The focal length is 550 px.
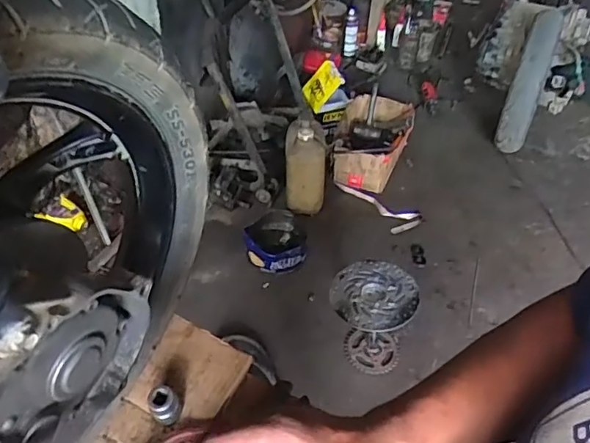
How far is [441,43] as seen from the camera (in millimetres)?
2483

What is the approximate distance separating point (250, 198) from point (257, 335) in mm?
499

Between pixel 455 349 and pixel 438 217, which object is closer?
pixel 455 349

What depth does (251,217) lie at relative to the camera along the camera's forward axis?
183.2cm

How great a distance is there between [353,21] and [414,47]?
0.297 m

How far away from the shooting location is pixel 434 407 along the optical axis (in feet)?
1.191

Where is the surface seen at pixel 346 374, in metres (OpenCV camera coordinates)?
(0.138, 0.414, 1.482)

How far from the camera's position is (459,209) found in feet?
6.153

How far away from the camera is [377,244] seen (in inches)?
69.40

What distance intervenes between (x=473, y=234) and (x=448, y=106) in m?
0.717

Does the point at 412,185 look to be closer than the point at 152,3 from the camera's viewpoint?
No

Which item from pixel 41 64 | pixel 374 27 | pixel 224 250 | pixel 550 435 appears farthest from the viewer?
pixel 374 27

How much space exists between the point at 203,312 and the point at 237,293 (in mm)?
121

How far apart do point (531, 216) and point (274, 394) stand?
1.489 meters

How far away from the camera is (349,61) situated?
2460mm

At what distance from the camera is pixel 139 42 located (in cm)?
36.5

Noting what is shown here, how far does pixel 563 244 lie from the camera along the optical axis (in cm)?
176.4

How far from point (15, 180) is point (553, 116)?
215.2 centimetres

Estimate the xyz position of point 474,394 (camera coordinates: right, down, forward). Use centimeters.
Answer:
(12.3, 11.8, 37.5)

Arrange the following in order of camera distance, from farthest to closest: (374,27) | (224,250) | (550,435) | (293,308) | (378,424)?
(374,27) > (224,250) > (293,308) > (378,424) > (550,435)

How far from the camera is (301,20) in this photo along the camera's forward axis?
6.669 feet

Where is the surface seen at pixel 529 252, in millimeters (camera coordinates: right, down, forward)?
(745, 99, 1742)
